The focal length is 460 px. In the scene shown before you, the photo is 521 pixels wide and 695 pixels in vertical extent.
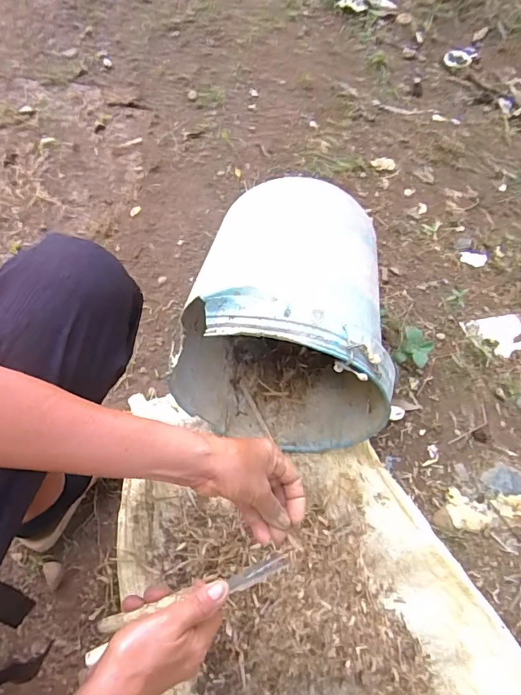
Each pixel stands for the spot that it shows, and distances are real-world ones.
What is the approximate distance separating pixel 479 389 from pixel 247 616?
0.546 m

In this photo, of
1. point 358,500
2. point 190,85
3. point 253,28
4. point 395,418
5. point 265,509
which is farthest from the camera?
point 253,28

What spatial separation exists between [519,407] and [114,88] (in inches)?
46.51

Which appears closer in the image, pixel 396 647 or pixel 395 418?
pixel 396 647

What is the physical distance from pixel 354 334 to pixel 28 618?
0.587 m

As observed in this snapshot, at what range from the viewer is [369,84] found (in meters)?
1.275

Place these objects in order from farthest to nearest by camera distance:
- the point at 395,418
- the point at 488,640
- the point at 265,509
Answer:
the point at 395,418 → the point at 488,640 → the point at 265,509

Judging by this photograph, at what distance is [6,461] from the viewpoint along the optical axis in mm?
311

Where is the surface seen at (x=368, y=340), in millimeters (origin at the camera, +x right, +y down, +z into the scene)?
(123, -6, 543)

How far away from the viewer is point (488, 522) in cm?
69.6

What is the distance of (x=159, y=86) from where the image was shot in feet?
3.916

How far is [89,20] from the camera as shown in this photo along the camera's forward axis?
129.7cm

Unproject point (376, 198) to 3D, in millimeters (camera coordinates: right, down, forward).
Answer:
(255, -329, 1068)

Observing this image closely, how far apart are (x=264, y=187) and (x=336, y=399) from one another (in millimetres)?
346

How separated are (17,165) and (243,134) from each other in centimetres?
52.8

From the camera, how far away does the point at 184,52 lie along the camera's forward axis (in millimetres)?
1289

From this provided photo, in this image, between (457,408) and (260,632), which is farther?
(457,408)

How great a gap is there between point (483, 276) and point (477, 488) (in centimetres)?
44.5

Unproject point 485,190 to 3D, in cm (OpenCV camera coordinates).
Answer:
(50.3, -34.9, 109.8)

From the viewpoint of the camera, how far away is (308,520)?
682 millimetres

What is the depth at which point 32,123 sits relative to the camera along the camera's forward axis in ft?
3.624

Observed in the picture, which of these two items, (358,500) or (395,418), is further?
(395,418)

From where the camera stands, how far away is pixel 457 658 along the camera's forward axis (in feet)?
1.924
